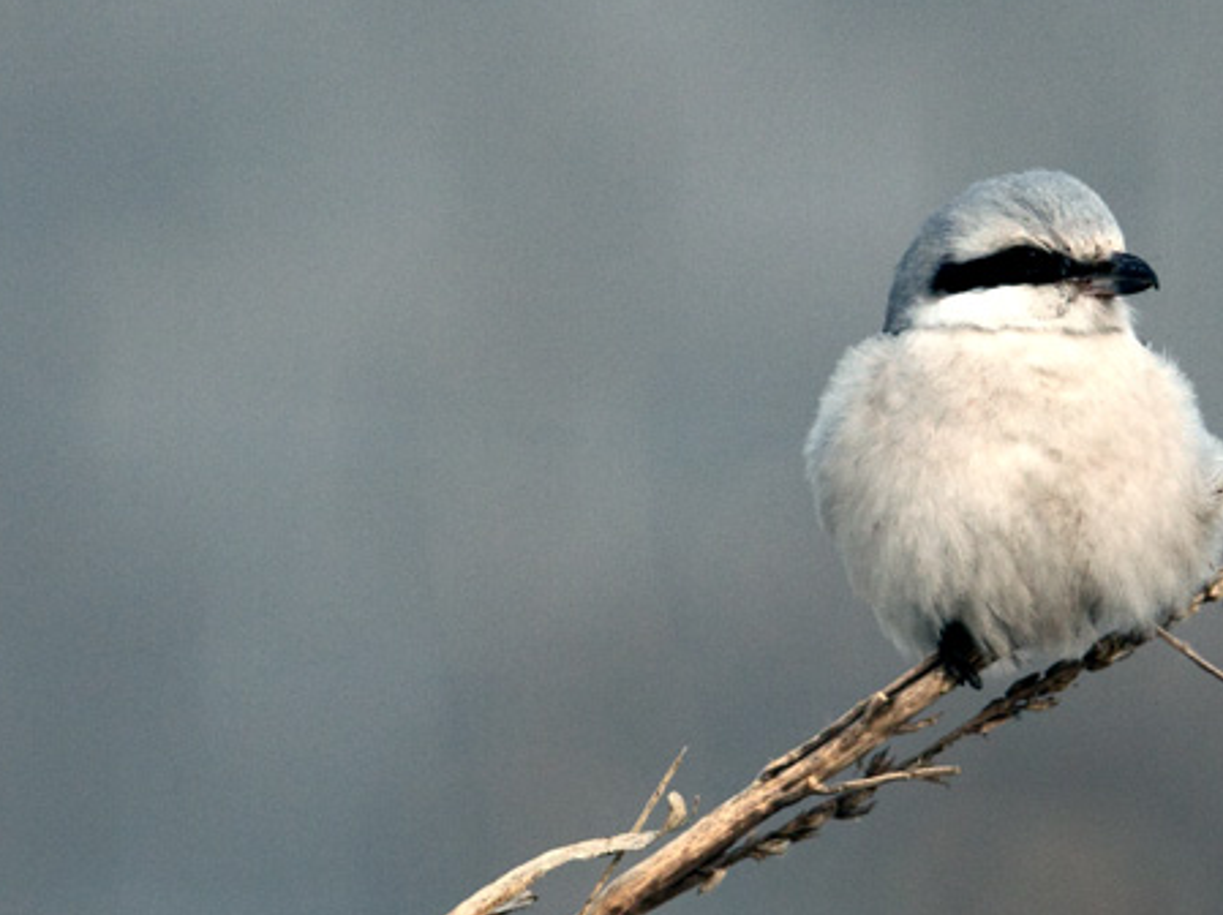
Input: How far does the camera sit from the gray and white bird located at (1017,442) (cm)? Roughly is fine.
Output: Approximately 81cm.
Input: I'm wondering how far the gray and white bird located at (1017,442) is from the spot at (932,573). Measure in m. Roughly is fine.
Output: Approximately 0.03m.
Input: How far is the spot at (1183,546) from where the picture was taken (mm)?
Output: Approximately 812mm.
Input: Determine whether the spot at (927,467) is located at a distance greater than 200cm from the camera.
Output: No.
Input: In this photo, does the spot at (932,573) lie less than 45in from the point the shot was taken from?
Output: Yes.
